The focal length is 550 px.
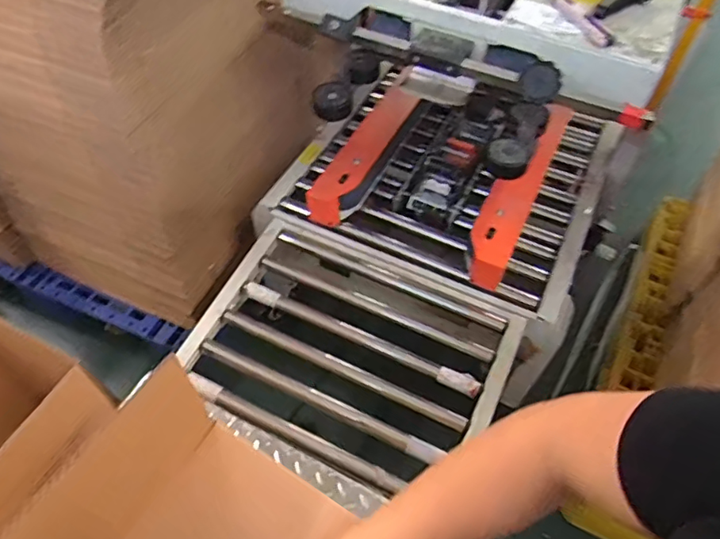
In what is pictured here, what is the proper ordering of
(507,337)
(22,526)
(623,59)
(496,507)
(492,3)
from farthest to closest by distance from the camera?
(507,337) > (492,3) > (623,59) > (22,526) > (496,507)

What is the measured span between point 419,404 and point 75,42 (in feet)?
2.783

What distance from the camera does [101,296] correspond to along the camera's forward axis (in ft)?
5.087

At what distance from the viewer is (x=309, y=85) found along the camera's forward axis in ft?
4.769

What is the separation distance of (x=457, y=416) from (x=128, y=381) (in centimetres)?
111.9

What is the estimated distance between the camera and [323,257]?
1215 mm

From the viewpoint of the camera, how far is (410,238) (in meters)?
1.245

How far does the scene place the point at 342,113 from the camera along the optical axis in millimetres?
1010

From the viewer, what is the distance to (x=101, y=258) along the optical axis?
1421 millimetres

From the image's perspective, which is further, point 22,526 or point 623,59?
point 623,59

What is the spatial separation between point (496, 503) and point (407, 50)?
0.777m

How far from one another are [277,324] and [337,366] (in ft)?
0.511

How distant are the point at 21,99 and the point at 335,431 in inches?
34.63

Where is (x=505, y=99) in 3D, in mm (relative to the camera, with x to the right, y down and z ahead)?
(259, -303, 976)

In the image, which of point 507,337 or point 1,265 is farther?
point 1,265

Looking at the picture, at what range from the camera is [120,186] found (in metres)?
1.145

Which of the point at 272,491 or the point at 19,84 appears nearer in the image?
the point at 272,491

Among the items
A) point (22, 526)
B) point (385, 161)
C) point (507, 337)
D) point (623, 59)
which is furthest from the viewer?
point (385, 161)

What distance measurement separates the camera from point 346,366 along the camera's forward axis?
3.485 feet

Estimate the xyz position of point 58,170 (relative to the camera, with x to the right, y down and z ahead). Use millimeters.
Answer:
(-654, -216, 1186)

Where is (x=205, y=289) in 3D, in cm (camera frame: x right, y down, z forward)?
(-39.1, 5.1, 138.8)

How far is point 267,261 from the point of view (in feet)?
3.941

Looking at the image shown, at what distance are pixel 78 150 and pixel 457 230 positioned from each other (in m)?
0.827
